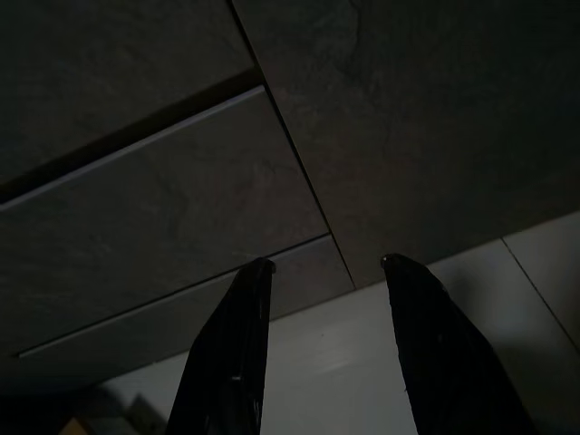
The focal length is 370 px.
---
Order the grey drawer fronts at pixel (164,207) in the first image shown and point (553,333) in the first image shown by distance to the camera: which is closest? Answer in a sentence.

The grey drawer fronts at pixel (164,207) in the first image shown is nearer the lens.

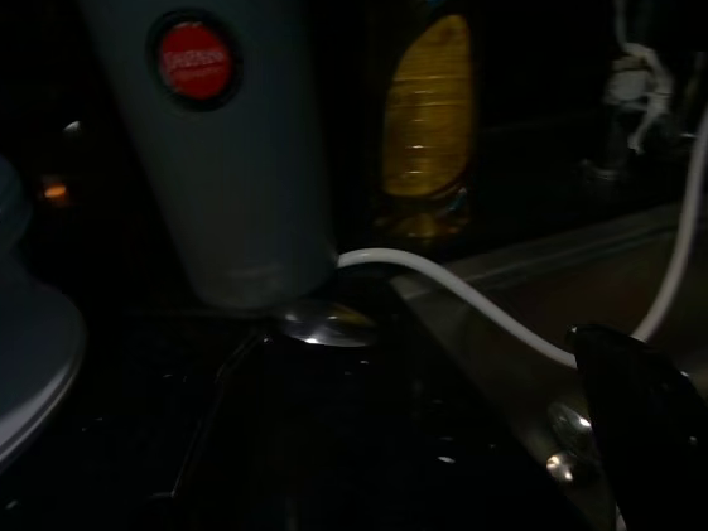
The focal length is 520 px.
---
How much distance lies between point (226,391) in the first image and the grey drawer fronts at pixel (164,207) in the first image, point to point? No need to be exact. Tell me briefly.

Around 309 mm.

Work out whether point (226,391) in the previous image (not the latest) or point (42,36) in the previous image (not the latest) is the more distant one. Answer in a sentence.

Point (42,36) in the previous image (not the latest) is more distant.

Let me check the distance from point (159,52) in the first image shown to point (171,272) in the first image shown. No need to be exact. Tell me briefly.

Estimated: 299 mm.

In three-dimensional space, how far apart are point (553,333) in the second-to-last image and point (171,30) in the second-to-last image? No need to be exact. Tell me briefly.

Estimated: 686 mm.

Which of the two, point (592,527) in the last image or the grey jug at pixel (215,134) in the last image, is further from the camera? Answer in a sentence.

The grey jug at pixel (215,134) in the last image sits farther back.

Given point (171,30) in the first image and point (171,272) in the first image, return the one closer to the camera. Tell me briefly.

Closer: point (171,30) in the first image

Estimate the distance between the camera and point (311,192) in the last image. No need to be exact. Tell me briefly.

About 324 mm.

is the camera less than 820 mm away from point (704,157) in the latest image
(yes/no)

Yes.

